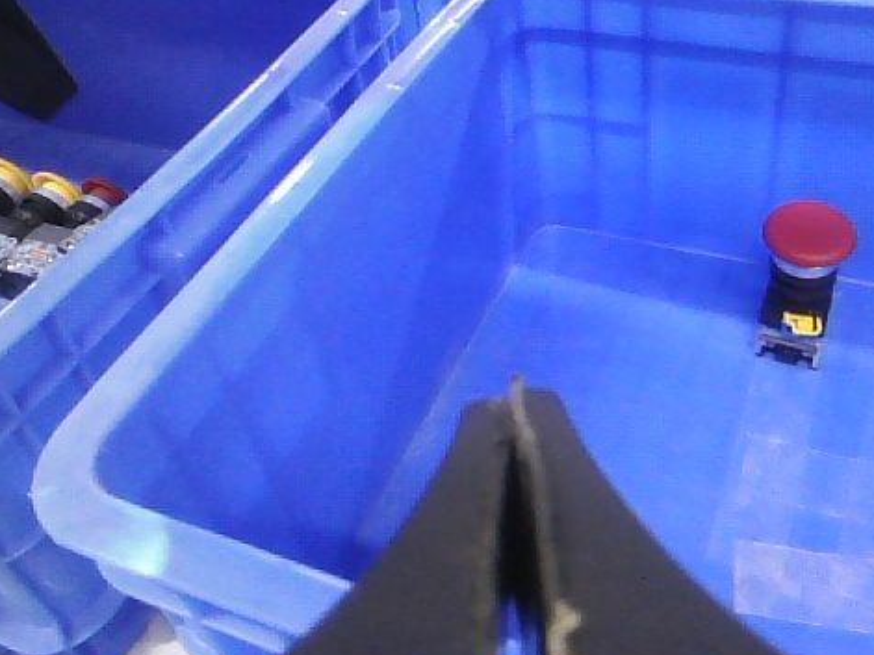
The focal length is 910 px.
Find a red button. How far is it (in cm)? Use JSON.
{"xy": [808, 234], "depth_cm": 36.8}
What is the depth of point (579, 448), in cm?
9.8
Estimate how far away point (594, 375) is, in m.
0.41
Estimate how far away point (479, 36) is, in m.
0.39
